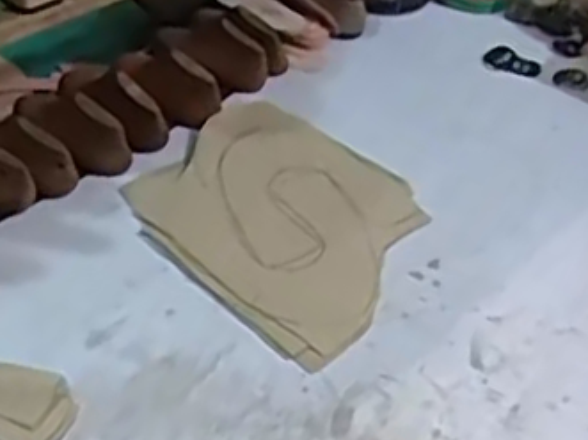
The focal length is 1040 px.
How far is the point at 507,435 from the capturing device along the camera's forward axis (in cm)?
74.6

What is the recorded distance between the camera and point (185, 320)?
2.663 feet

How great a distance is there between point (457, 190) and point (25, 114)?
394mm

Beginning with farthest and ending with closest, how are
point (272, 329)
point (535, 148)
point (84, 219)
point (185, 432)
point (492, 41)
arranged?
point (492, 41) → point (535, 148) → point (84, 219) → point (272, 329) → point (185, 432)

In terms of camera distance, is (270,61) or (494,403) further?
(270,61)

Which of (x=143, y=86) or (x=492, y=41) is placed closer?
(x=143, y=86)

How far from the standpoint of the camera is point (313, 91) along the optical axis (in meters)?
1.043

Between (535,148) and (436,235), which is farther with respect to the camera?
(535,148)

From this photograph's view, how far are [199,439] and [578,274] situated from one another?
1.171 ft

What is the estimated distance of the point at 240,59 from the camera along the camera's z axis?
1.051 m

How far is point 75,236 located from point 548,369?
40.0 cm

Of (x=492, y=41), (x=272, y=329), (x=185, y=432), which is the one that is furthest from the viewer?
(x=492, y=41)

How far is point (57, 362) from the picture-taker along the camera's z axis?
775 millimetres

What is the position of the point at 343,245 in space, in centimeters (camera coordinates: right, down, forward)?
(4.2, 2.2, 88.0)

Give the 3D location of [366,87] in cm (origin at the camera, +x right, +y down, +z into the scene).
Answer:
(7.5, -13.7, 107.2)

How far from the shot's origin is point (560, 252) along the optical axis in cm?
89.1

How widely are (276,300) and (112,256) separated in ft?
0.470

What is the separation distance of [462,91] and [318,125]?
0.580ft

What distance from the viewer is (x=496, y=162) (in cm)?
98.4

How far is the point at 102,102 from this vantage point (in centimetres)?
93.8

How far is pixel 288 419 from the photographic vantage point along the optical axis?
74.9 centimetres

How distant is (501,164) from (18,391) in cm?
49.3

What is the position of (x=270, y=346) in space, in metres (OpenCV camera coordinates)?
(-0.018, 0.098, 0.799)
